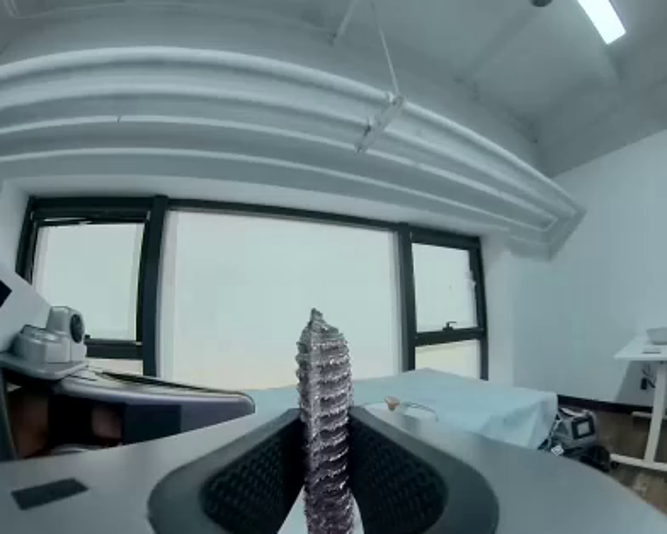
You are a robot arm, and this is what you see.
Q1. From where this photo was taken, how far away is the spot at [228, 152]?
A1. 129.1 cm

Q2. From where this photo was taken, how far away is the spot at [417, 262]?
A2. 201.3 cm

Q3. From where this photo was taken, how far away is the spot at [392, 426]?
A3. 8.0 cm

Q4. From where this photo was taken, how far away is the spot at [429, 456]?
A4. 6.0 cm

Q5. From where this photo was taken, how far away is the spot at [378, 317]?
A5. 184.3 cm

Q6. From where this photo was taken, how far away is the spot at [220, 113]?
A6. 104.5 cm

